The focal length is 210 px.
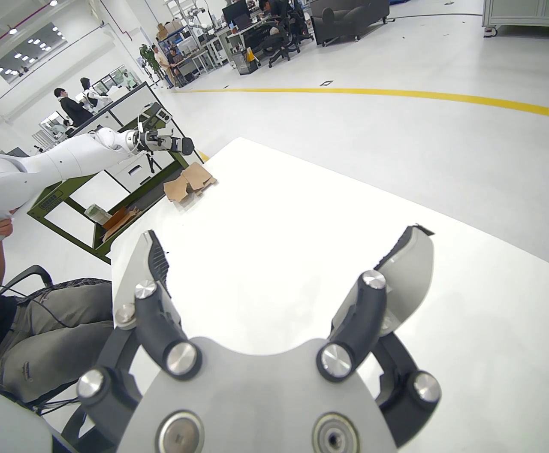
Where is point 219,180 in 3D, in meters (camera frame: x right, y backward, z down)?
(-0.152, -0.626, -0.112)

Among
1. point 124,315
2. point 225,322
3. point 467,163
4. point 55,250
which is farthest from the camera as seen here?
point 55,250

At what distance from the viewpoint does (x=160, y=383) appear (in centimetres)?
5.2

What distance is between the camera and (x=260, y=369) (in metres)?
0.055

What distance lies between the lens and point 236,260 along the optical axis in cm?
41.4

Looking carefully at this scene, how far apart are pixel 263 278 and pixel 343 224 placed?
0.556 ft

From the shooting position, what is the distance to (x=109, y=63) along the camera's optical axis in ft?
14.147

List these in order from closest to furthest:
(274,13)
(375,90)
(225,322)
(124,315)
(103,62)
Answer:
(124,315), (225,322), (375,90), (274,13), (103,62)

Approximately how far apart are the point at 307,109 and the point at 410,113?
0.887 m

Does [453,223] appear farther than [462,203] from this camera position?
No

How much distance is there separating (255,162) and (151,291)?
56.5 cm

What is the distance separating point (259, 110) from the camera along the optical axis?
2268mm

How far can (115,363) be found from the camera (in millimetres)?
64

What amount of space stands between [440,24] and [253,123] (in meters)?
2.496

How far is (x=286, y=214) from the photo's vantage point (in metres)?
0.434

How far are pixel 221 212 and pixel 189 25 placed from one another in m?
5.118

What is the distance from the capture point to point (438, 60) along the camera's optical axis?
1631 mm

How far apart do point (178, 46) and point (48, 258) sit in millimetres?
4276

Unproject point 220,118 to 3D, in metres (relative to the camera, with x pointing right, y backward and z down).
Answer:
(-0.629, -2.586, -1.258)

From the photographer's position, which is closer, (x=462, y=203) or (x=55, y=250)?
(x=462, y=203)

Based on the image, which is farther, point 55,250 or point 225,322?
point 55,250

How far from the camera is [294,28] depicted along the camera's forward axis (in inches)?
115.79

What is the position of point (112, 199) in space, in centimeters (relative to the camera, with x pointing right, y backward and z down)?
(-175.8, -223.0, -19.6)
